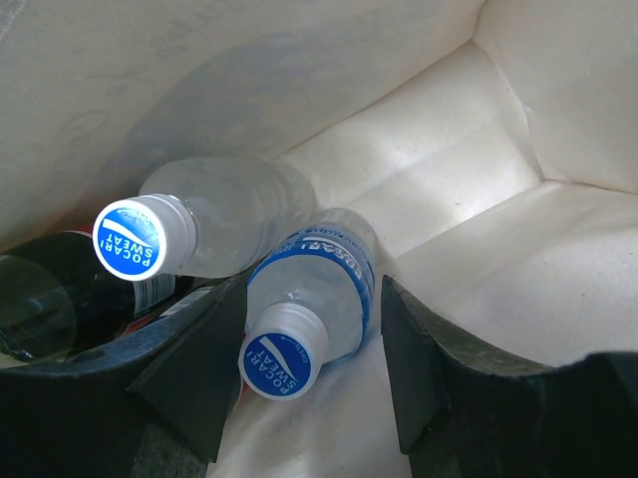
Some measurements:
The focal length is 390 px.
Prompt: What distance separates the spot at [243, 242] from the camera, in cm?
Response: 18.9

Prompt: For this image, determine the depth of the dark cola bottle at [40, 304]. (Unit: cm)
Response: 15.1

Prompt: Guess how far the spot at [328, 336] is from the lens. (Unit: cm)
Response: 15.8

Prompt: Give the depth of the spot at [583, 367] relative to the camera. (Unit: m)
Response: 0.035

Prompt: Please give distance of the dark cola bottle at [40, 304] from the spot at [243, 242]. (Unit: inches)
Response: 3.3

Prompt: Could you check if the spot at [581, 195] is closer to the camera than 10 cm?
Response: Nope.

